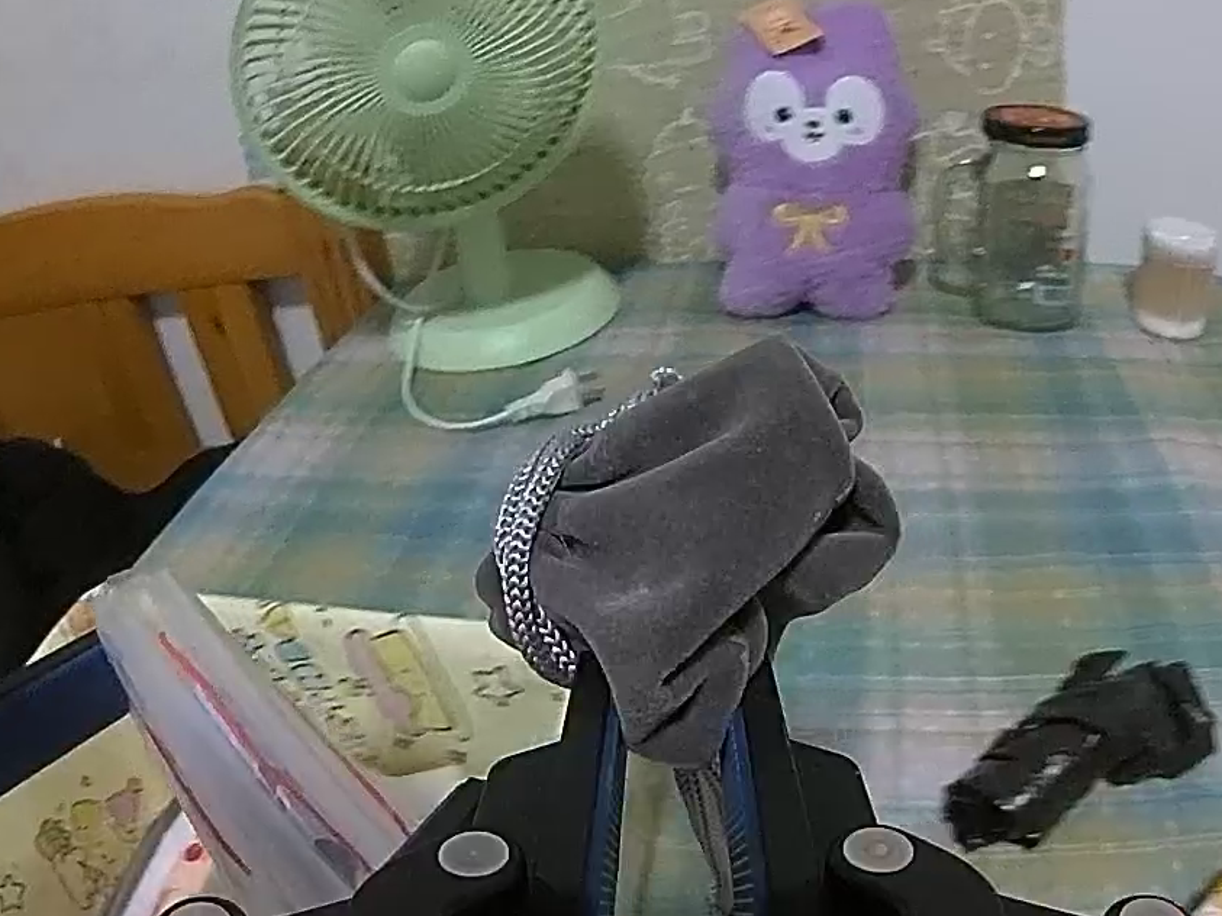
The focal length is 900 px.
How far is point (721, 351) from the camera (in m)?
0.57
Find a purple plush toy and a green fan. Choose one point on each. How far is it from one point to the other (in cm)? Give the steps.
Purple plush toy: pixel (816, 126), depth ~ 54.7 cm
Green fan: pixel (413, 41), depth ~ 42.9 cm
Offset across the image ~ 23.3 cm
Depth offset = 54.7 - 42.9 = 11.8 cm
Straight-line distance = sqrt(offset across the image**2 + depth offset**2) = sqrt(23.3**2 + 11.8**2) = 26.1 cm
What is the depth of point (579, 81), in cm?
49.1
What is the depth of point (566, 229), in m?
0.71
